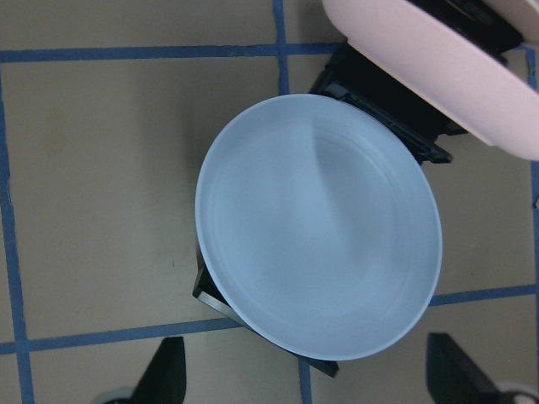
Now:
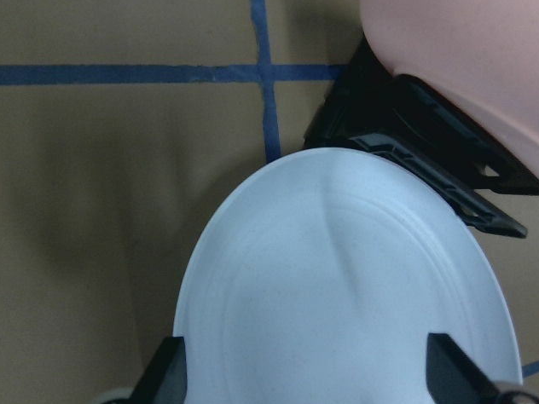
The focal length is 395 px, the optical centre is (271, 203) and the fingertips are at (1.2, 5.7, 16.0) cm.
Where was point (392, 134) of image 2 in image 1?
[344, 85]
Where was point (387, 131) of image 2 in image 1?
[340, 82]
